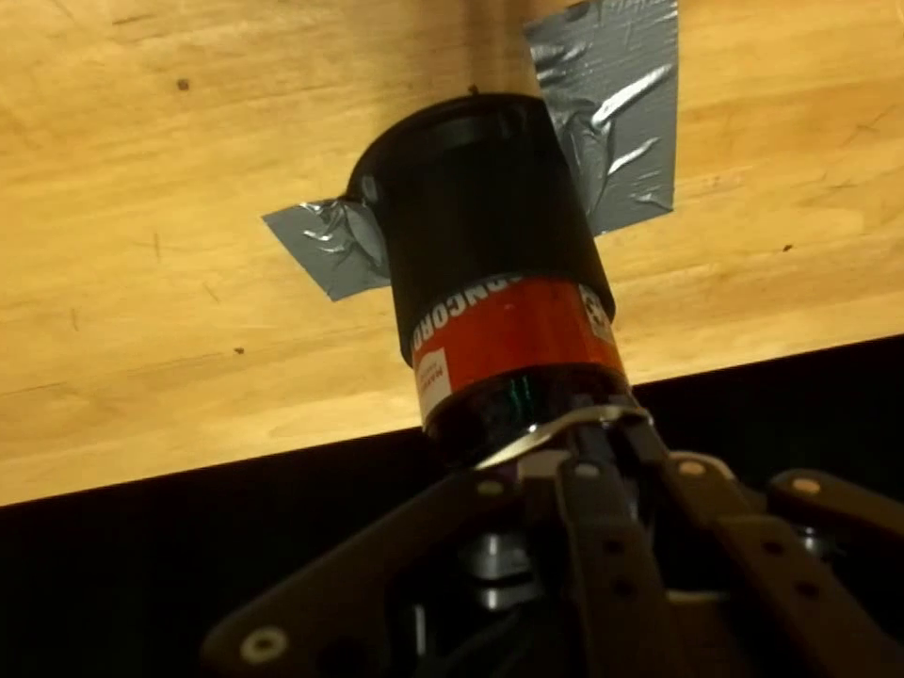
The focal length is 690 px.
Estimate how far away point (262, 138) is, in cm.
23.8
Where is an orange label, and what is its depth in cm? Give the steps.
Position in the image: (517, 323)
Edge pixels: (412, 360), (605, 315)
Size in pixels = √((605 − 412)² + (360 − 315)²) = 198 px
True size ≈ 6.5 cm
Depth = focal length × true size ÷ size in pixels = 690 × 6.5 ÷ 198 = 22.7 cm
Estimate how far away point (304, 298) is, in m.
0.33
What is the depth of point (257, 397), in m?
0.42
